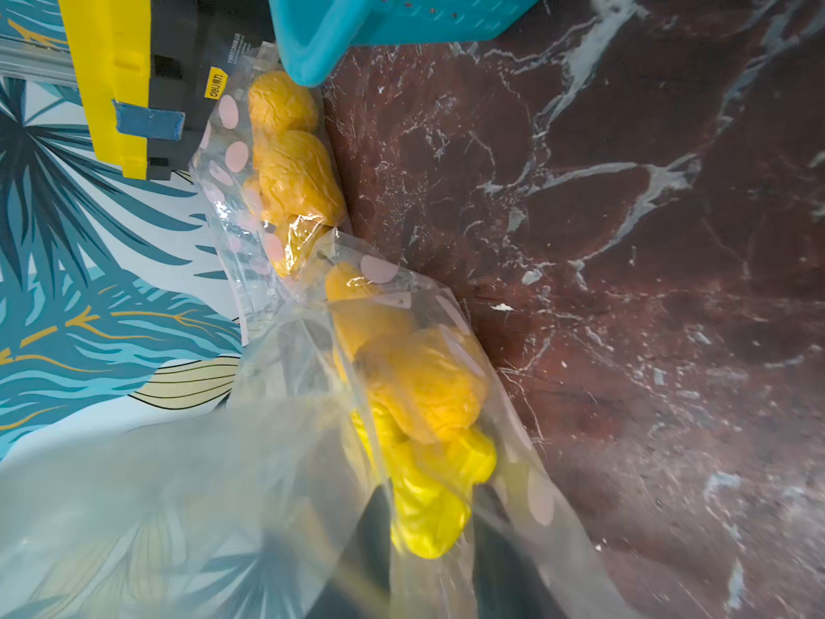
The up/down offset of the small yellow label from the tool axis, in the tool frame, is 12.2 cm up.
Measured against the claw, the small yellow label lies left.
